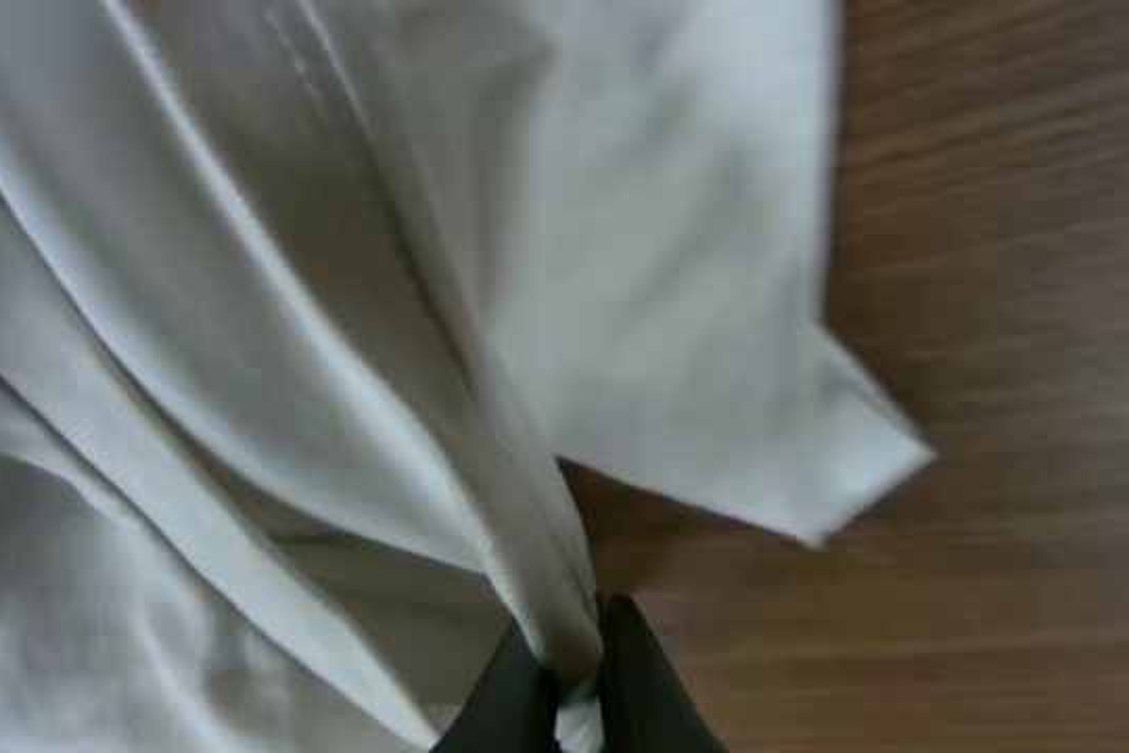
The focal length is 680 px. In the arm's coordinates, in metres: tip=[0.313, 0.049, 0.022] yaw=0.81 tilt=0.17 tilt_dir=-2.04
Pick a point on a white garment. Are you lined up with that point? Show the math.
White garment: pixel (314, 218)
Spot straight below the gripper: (619, 484)
Gap right in the picture ≈ -0.050 m
Gap up in the picture ≈ 0.047 m
Picture right, in the arm's axes = (cos(yaw), sin(yaw)) = (cos(0.81), sin(0.81)) = (0.689, 0.724)
Picture up, in the arm's axes = (-sin(yaw), cos(yaw)) = (-0.724, 0.689)
Move = gap right × picture right + gap up × picture up = -0.050 × (0.689, 0.724) + 0.047 × (-0.724, 0.689) = (-0.068, -0.004) m
Target = tip + move = (0.313, 0.049) + (-0.068, -0.004) = (0.245, 0.045) m
Length of the move = √((-0.068)² + (-0.004)²) = 0.068 m
Lined up (within 0.02 m)? 0.068 ≥ 0.02, so no
